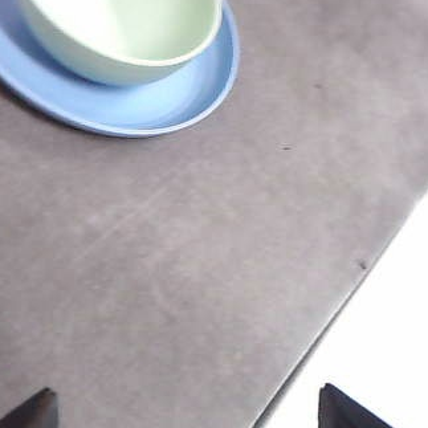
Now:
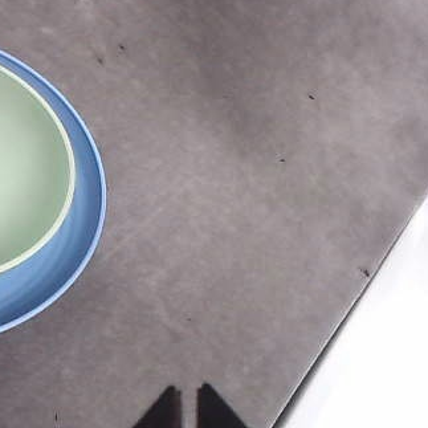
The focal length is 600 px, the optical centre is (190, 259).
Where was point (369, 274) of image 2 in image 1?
[365, 268]
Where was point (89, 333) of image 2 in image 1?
[84, 310]
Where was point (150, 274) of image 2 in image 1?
[148, 256]
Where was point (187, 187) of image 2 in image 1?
[189, 170]
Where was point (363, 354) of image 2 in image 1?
[356, 347]
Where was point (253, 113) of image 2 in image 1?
[260, 99]
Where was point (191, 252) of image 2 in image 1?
[190, 235]
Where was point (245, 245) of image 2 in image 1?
[244, 232]
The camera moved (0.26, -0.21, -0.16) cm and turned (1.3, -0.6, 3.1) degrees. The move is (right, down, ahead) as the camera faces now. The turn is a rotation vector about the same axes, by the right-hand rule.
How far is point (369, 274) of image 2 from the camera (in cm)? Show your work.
Match in image 1: (365, 268)
Lens distortion: small
Without the rotation = (365, 268) rotated by (-1.3, 0.6, -3.1) degrees = (373, 272)
Disparity in x = 373 - 369 = 4 px, too small to triangulate
Depth by eye ≈ 45.4 cm
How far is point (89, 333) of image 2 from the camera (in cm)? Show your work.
Match in image 1: (84, 310)
Lens distortion: small
Without the rotation = (84, 310) rotated by (-1.3, 0.6, -3.1) degrees = (94, 329)
Disparity in x = 94 - 89 = 5 px, too small to triangulate
Depth by eye ≈ 35.1 cm
